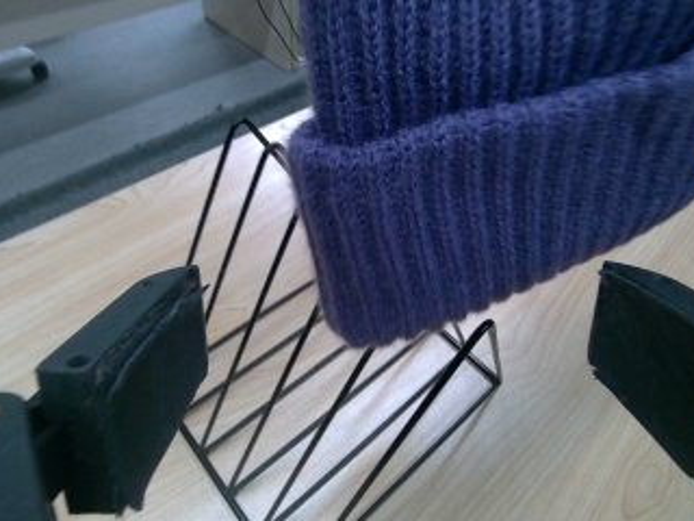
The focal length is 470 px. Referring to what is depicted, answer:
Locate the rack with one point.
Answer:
[324, 433]

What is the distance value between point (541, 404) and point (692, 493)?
0.334 feet

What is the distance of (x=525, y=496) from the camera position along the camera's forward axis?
0.29 metres

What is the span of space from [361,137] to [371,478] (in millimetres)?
221

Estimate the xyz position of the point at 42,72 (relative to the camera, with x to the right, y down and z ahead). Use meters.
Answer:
(-1.003, -0.619, 1.533)

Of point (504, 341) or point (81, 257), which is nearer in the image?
point (504, 341)

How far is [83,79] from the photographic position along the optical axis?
1565 mm

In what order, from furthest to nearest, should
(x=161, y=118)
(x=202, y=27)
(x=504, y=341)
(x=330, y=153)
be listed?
(x=202, y=27)
(x=161, y=118)
(x=504, y=341)
(x=330, y=153)

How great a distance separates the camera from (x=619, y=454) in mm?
311

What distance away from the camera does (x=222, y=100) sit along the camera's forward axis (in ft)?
5.04

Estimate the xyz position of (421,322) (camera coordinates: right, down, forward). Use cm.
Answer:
(1.8, 1.4, 11.0)

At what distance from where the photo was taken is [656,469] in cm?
30.6

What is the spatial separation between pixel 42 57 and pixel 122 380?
6.634 ft

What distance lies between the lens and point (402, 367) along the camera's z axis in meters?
0.34

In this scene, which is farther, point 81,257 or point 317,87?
point 81,257

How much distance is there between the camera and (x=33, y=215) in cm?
118.1

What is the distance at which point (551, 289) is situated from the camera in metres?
0.40

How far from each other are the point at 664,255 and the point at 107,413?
1.622ft

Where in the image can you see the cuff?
(495, 205)
